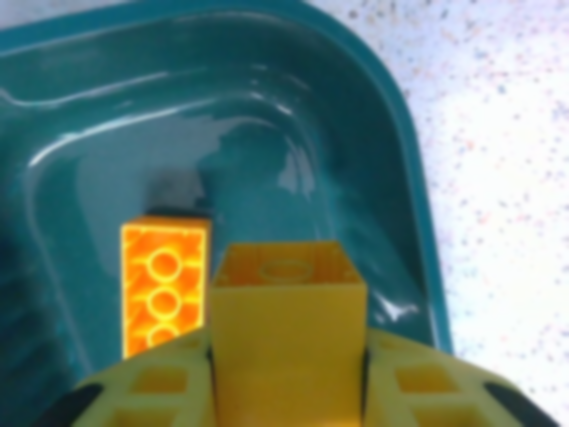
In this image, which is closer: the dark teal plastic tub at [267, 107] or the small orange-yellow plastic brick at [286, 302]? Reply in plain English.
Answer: Going with the small orange-yellow plastic brick.
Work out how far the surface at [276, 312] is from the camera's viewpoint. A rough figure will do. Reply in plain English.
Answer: Estimated at 70 mm.
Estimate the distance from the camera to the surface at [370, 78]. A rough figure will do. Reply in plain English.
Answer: Depth: 91 mm.
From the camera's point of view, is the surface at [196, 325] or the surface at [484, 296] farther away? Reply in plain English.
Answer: The surface at [484, 296], it's more distant.
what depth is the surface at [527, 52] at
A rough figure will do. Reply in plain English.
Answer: About 158 mm.
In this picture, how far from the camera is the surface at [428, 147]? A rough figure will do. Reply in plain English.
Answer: 163 mm.
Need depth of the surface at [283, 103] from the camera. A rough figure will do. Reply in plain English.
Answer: It's roughly 148 mm from the lens.
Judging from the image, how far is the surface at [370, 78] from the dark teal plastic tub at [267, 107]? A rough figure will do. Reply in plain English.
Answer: They're about 66 mm apart.
